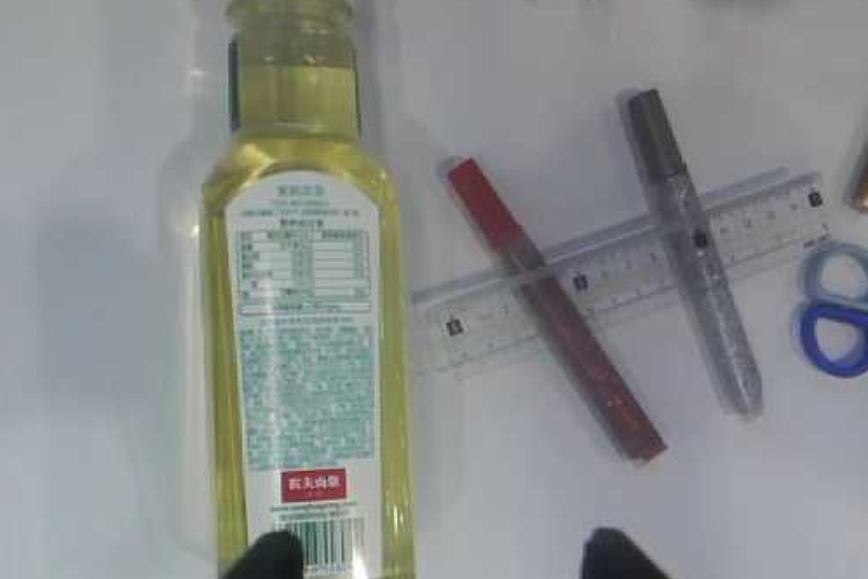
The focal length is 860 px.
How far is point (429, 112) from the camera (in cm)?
31.8
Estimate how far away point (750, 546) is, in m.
0.336
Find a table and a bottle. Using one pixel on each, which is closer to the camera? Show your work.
Table: at (27, 321), depth ≈ 29.1 cm
Bottle: at (297, 340), depth ≈ 24.4 cm
Compare the depths: 24.4 < 29.1
Answer: bottle
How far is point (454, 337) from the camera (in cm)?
31.3
